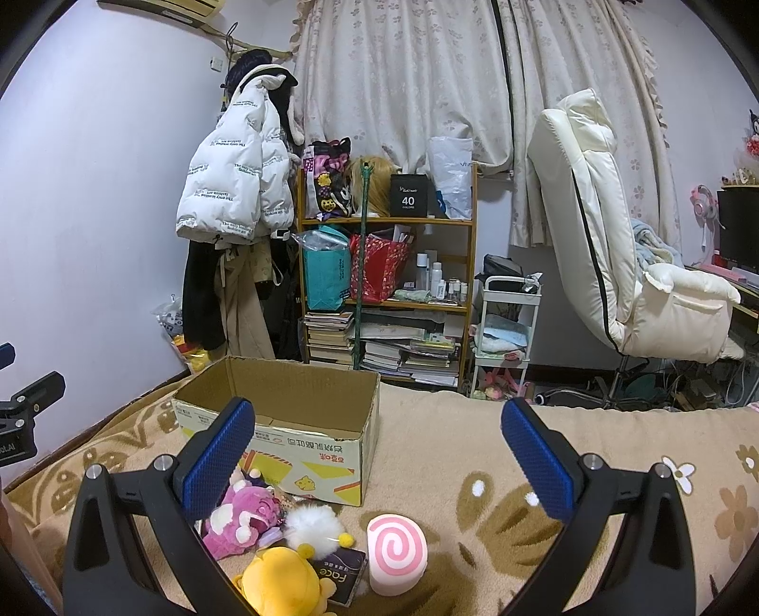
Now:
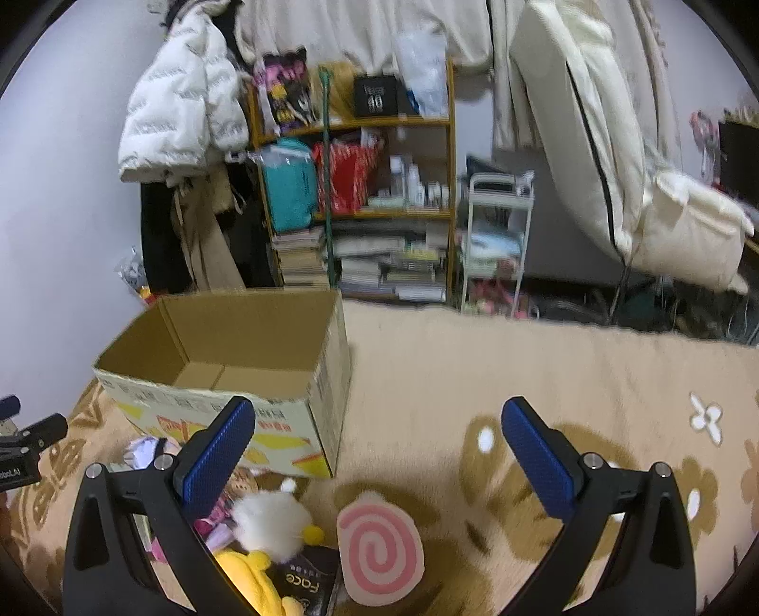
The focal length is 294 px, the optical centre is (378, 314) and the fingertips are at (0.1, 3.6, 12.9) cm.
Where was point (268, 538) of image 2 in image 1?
[313, 537]
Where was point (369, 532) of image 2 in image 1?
[390, 533]
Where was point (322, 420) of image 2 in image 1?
[364, 459]
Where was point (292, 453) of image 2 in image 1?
[337, 481]
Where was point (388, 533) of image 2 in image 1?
[404, 535]
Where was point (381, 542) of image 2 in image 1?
[399, 540]
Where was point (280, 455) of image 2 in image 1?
[327, 483]
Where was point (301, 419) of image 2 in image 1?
[354, 453]
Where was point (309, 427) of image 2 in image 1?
[357, 461]
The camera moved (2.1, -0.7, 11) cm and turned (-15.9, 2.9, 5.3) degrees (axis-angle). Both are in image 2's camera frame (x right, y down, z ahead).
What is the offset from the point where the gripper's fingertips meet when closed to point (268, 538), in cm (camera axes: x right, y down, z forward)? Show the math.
Same point in image 1: (313, 537)
Lens distortion: significant, but it mostly cancels in the depth
Corrected for the turn = (313, 537) rotated by (15.9, -2.9, -5.3) degrees = (323, 435)
Parallax in y = 435 - 538 = -103 px
Pixels from centre = 435 - 314 = 121 px
Depth = (focal length × move down - pixels from centre × move ahead) / parallax = (294 × (-0.7) - 121 × 11) / (-103) = (-205.8 - 1331) / (-103) = -1536.8 / (-103) = 14.9 cm
Right of the camera ≈ -7.6 cm
Down from the camera ≈ 15.5 cm
From the fingertips = (right, down, depth) - fingertips = (-7.6, 15.5, 14.9) - (0.1, 3.6, 12.9) = (-7.7, 11.9, 2.0) cm
Between the fingers? no
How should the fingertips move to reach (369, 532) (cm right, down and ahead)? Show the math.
Same point in image 1: (390, 533)
Lens distortion: too large to triangulate
Depth ≈ 15.1 cm
Right of the camera ≈ -0.6 cm
Down from the camera ≈ 14.1 cm
From the fingertips = (right, down, depth) - fingertips = (-0.6, 14.1, 15.1) - (0.1, 3.6, 12.9) = (-0.7, 10.5, 2.2) cm
Between the fingers? no
